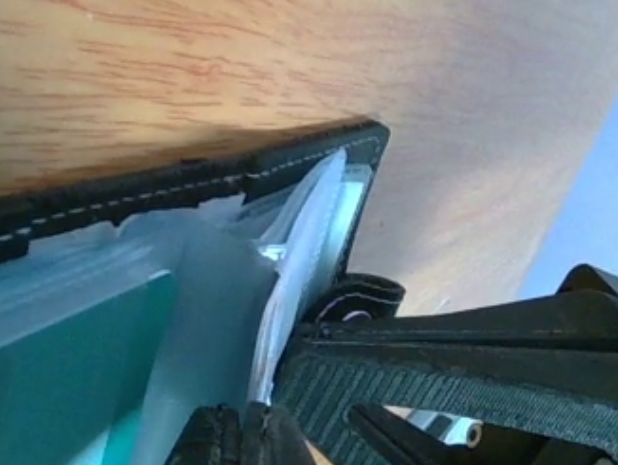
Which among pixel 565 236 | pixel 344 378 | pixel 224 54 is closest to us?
pixel 224 54

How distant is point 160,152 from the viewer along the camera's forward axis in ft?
0.312

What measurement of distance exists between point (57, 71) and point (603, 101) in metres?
0.565

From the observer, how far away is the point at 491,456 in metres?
0.176

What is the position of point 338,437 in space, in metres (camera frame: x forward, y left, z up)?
(0.150, -0.005, -0.040)

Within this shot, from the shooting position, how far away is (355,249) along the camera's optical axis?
19.1 centimetres

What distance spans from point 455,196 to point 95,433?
0.632 ft

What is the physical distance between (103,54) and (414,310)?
237 mm

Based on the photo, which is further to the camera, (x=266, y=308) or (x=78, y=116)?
(x=266, y=308)

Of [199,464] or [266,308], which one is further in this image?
[266,308]

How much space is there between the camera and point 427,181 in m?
0.223

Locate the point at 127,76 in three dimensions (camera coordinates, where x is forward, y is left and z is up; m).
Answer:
(0.082, 0.021, 0.018)

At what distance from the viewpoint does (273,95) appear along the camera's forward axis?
11.5cm

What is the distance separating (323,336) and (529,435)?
0.175 feet

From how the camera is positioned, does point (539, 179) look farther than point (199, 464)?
Yes

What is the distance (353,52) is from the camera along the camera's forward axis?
5.25 inches

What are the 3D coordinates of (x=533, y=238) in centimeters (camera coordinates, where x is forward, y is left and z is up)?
(57.9, -16.8, -0.3)

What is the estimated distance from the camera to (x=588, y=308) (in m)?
0.174

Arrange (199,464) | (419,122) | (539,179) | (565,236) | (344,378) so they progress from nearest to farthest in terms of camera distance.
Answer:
(199,464)
(344,378)
(419,122)
(539,179)
(565,236)

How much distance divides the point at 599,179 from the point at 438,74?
551 mm

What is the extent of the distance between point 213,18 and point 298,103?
3.4 cm

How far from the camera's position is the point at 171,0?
3.25 inches

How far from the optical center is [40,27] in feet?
0.221
